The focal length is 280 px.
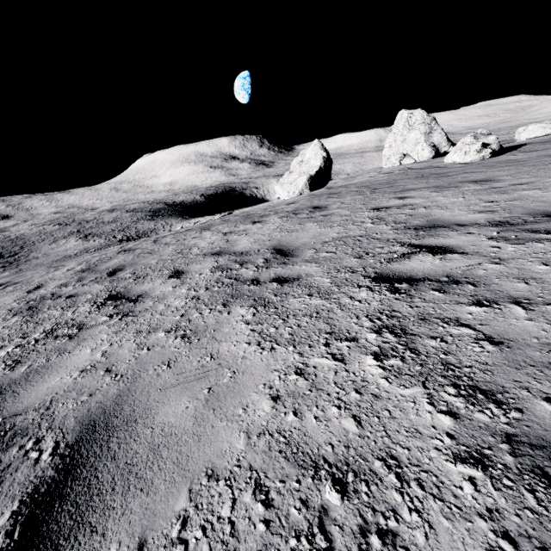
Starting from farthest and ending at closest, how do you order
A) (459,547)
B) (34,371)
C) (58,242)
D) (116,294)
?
1. (58,242)
2. (116,294)
3. (34,371)
4. (459,547)

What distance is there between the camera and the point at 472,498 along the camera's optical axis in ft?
3.51

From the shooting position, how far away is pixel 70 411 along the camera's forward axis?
78.9 inches

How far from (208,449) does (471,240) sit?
12.6 ft

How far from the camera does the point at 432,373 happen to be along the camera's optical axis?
168 centimetres

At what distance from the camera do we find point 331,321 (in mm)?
2463

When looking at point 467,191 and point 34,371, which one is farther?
point 467,191

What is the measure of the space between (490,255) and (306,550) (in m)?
3.30

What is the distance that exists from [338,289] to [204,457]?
207cm

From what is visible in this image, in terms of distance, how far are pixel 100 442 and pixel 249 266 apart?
315 cm

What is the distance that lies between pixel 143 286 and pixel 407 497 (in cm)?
461

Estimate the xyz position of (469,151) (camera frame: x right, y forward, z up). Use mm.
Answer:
(8842, 12547, 5626)

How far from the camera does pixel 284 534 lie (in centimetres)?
108

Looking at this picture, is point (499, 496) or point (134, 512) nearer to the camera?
point (499, 496)

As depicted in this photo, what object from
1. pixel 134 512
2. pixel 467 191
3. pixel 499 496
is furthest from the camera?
pixel 467 191

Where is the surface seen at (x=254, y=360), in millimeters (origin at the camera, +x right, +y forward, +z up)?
(-165, 2158, -664)

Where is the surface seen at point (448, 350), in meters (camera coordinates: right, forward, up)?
(1.15, 1.83, -0.50)

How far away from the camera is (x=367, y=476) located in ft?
4.00

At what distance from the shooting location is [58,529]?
1.26 m

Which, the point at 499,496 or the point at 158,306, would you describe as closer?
the point at 499,496

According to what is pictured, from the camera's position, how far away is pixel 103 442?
5.50 feet

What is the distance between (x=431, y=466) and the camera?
121 cm

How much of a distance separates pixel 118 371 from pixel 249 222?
7009mm
